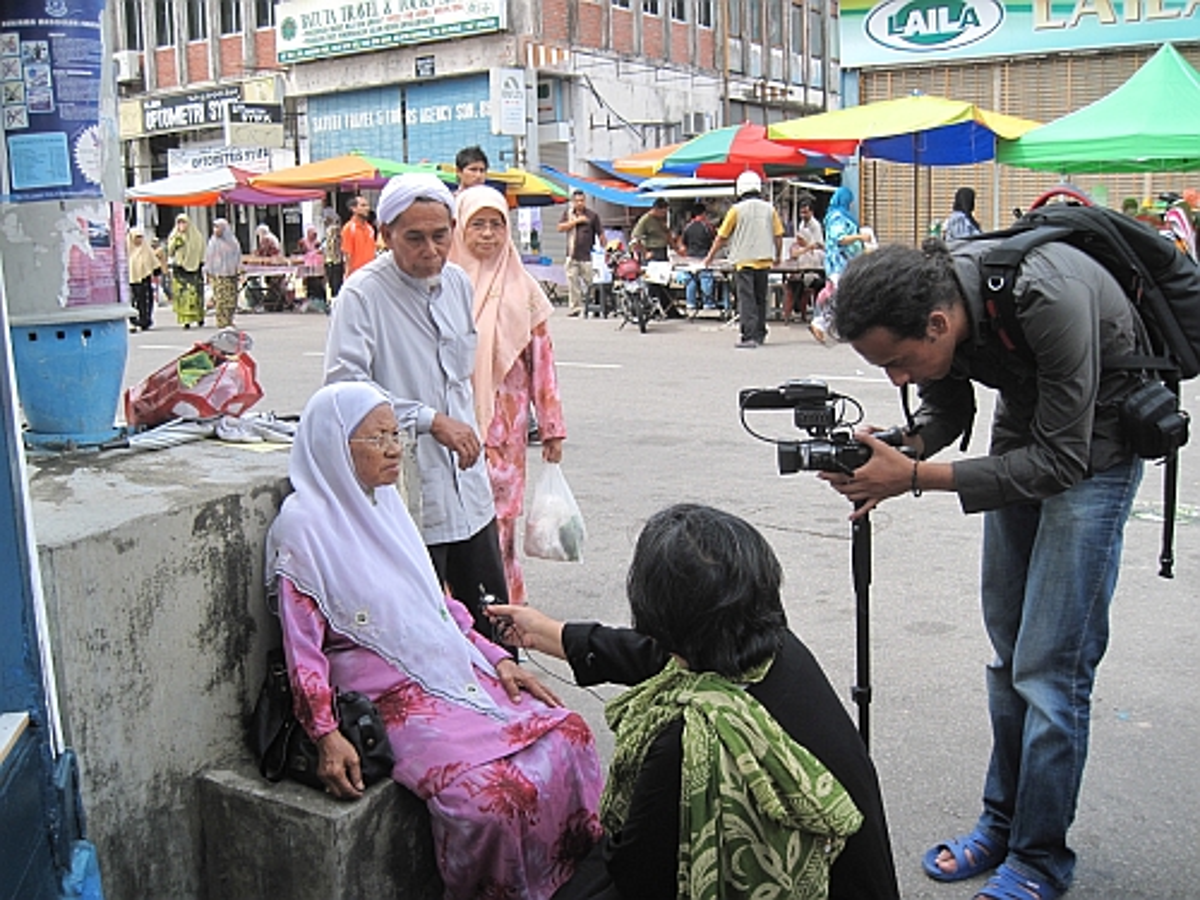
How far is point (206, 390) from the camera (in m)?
3.428
